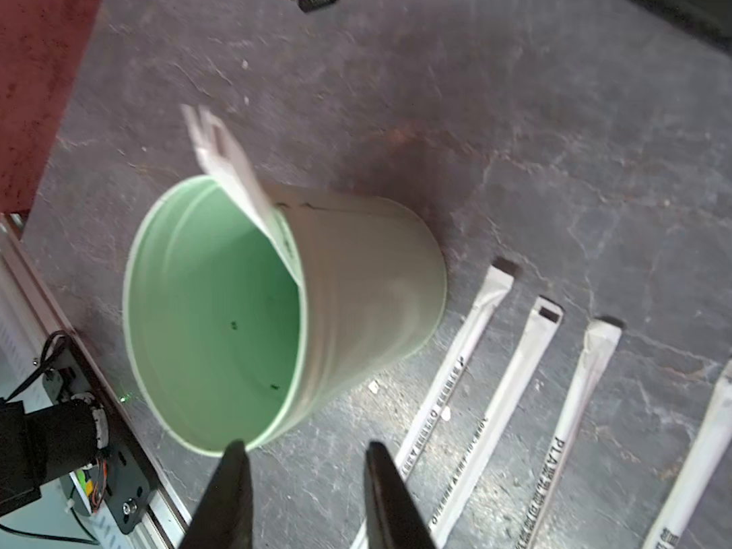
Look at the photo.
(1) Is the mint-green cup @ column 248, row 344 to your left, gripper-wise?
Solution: Yes
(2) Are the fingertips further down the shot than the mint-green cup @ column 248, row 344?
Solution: Yes
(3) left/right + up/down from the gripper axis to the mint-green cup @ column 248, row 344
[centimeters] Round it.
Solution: 4 left, 9 down
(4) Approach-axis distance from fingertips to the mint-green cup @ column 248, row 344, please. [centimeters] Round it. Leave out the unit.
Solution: 14
